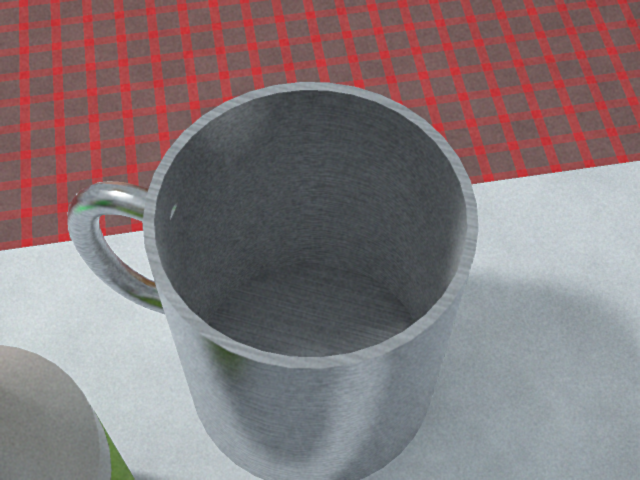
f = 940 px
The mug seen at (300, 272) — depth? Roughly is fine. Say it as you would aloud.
three hundred sixty-six millimetres
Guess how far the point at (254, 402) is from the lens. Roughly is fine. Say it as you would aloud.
two hundred sixty-one millimetres
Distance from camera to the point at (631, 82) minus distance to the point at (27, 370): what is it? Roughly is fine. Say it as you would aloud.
one thousand two hundred ninety-five millimetres
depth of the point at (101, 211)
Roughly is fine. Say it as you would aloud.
two hundred eighty millimetres
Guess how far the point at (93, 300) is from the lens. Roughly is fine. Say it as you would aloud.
three hundred sixty-four millimetres
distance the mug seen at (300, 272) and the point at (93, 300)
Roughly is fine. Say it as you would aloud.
eighty-one millimetres
